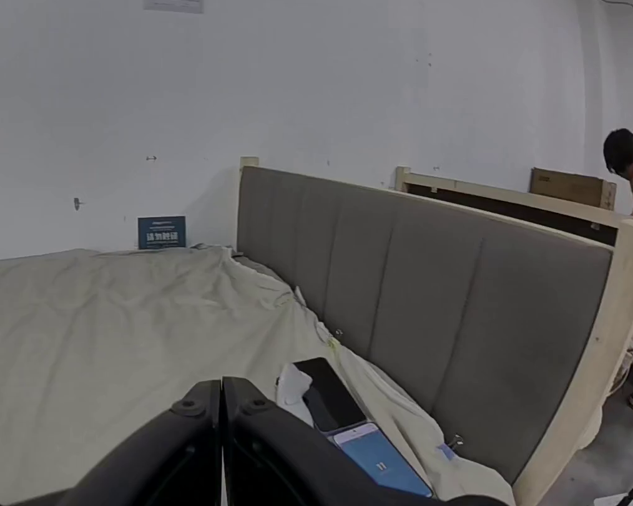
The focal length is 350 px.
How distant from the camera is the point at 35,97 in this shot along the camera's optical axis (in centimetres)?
82.7

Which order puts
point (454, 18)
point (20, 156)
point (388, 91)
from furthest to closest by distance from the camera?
1. point (454, 18)
2. point (388, 91)
3. point (20, 156)

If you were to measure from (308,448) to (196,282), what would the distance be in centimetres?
86.5

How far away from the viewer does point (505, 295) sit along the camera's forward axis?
1.273ft

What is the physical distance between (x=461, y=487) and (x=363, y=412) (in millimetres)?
189

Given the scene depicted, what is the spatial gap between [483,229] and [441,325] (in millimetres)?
139

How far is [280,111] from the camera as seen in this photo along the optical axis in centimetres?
131.1

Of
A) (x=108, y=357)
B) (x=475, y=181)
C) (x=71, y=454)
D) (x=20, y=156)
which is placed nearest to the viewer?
(x=71, y=454)

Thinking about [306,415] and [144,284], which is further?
[144,284]

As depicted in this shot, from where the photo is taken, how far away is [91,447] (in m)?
0.346

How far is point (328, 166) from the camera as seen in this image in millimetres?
1489

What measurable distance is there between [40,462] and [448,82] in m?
2.167

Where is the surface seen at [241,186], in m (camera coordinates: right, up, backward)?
(-0.256, 0.229, -1.192)

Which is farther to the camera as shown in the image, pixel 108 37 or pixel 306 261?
pixel 108 37

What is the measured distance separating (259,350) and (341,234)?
26.0 centimetres

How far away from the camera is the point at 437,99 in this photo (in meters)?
1.740

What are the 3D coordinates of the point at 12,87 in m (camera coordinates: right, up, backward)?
(-0.968, 0.548, -0.770)

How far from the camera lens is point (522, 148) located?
231.4cm

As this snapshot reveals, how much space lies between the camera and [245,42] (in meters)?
1.157

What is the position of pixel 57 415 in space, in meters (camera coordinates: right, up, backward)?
(-0.346, -0.241, -0.373)

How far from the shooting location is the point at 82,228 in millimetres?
1038

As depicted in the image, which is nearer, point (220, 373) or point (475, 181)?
point (220, 373)

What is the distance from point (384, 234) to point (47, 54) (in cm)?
117.7
